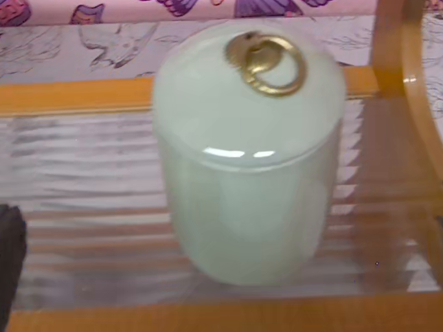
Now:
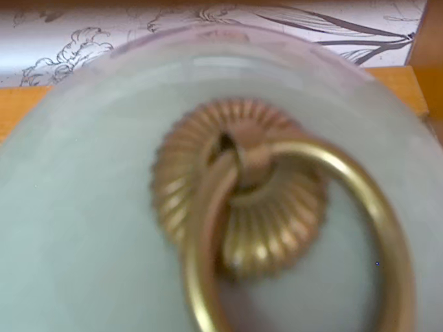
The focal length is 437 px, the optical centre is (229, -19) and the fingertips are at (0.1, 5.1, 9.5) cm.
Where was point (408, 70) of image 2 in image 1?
[368, 68]
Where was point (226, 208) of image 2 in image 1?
[248, 54]
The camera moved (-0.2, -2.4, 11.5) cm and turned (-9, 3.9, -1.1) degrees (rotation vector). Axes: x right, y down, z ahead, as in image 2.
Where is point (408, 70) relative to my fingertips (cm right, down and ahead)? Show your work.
In image 1: (368, 68)
Lens distortion: small
With the camera's turn undone = (368, 68) rotated by (9, -3.9, 1.1) degrees = (333, 0)
Parallax in x = 333 - 408 = -75 px
Pixels from centre = 333 - 229 = 104 px
Depth = (focal length · move right - pixels from centre · move ahead) / parallax = (437 · (-0.2) - 104 · 11.5) / (-75) = (-87.4 - 1196) / (-75) = -1283.4 / (-75) = 17.1 cm
Right of the camera ≈ 7.1 cm
Down from the camera ≈ 3.3 cm
Offset = (right, down, depth) - fingertips = (7.1, 3.3, 17.1) - (0.1, 5.1, 9.5) = (7.0, -1.8, 7.6) cm
Would the fingertips close on that exact spot? no
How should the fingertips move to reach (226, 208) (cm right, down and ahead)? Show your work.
In image 1: (248, 54)
Lens distortion: small
With the camera's turn undone = (248, 54) rotated by (9, -3.9, 1.1) degrees = (217, -15)
Parallax in y = -15 - 208 = -223 px
Pixels from centre = -15 - (-19) = 4 px
Depth = (focal length · move down - pixels from centre · move ahead) / parallax = (437 · (-2.4) - 4 · 11.5) / (-223) = (-1048.8 - 46) / (-223) = -1094.8 / (-223) = 4.9 cm
Right of the camera ≈ 0.0 cm
Down from the camera ≈ 2.4 cm
Offset = (right, down, depth) - fingertips = (0.0, 2.4, 4.9) - (0.1, 5.1, 9.5) = (-0.1, -2.7, -4.6) cm
Would the fingertips close on that exact spot? no
